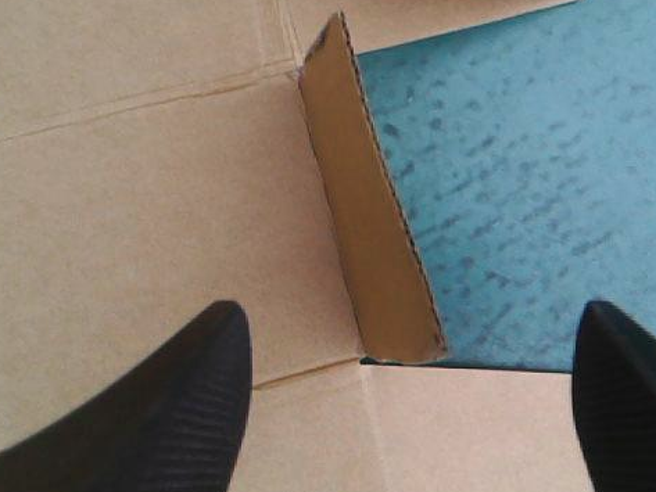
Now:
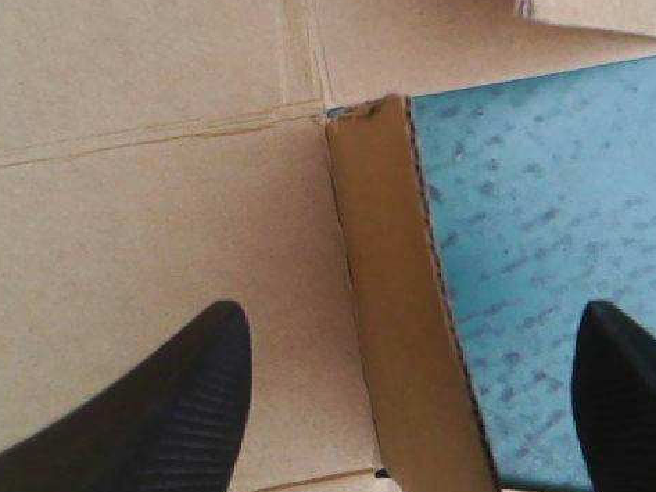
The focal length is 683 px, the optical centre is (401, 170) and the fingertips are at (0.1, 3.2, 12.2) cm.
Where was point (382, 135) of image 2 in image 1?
[332, 57]
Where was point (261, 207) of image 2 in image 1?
[250, 150]
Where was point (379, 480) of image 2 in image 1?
[363, 366]
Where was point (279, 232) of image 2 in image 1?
[267, 170]
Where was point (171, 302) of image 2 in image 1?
[182, 234]
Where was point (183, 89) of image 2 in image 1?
[179, 58]
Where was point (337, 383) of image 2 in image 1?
[323, 289]
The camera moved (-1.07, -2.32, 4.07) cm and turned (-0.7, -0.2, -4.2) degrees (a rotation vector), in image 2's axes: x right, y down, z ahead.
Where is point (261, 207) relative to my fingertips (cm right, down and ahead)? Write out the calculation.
Match in image 1: (250, 150)
Lens distortion: small
With the camera's turn undone = (250, 150) rotated by (0.7, 0.2, 4.2) degrees = (255, 131)
Shift in y = 131 − 207 = -76 px
Pixels from centre = 131 − 170 = -39 px
Depth = (focal length × move down − pixels from centre × move ahead) ÷ shift = (683 × (-2.32) − (-39) × 4.07) ÷ (-76) = (-1584.56 − (-158.73)) ÷ (-76) = -1425.83 ÷ (-76) = 18.8 cm
Right of the camera = (x − centre x) × depth ÷ focal length = (261 − 401) × 18.8 ÷ 683 = -3.9 cm
Down from the camera = (y − centre y) × depth ÷ focal length = (207 − 170) × 18.8 ÷ 683 = 1.0 cm
Offset = (right, down, depth) − fingertips = (-3.9, 1.0, 18.8) − (0.1, 3.2, 12.2) = (-4.0, -2.2, 6.6) cm
Between the fingers? no
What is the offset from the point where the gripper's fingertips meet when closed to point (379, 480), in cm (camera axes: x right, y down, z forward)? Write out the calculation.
Match in image 1: (363, 366)
Lens distortion: small
With the camera's turn undone = (363, 366) rotated by (0.7, 0.2, 4.2) degrees = (352, 354)
Shift in y = 354 − 480 = -126 px
Pixels from centre = 354 − 170 = 184 px
Depth = (focal length × move down − pixels from centre × move ahead) ÷ shift = (683 × (-2.32) − 184 × 4.07) ÷ (-126) = (-1584.56 − 748.88) ÷ (-126) = -2333.44 ÷ (-126) = 18.5 cm
Right of the camera = (x − centre x) × depth ÷ focal length = (379 − 401) × 18.5 ÷ 683 = -0.6 cm
Down from the camera = (y − centre y) × depth ÷ focal length = (480 − 170) × 18.5 ÷ 683 = 8.4 cm
Offset = (right, down, depth) − fingertips = (-0.6, 8.4, 18.5) − (0.1, 3.2, 12.2) = (-0.7, 5.2, 6.3) cm
Between the fingers? no
